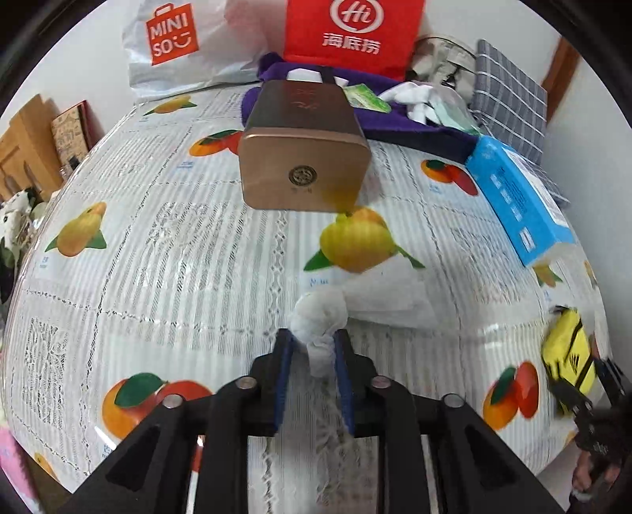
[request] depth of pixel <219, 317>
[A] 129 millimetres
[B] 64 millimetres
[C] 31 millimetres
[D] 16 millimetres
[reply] [A] 129 millimetres
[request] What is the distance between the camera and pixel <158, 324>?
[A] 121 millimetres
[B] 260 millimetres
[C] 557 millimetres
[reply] [A] 121 millimetres
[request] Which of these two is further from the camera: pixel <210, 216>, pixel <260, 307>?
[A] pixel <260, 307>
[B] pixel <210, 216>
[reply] [B] pixel <210, 216>
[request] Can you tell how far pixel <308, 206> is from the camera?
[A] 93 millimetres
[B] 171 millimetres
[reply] [B] 171 millimetres
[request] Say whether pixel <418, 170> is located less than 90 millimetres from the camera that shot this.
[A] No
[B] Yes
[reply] [A] No
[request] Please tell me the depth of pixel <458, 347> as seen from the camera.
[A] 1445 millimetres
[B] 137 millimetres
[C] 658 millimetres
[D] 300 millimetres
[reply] [B] 137 millimetres
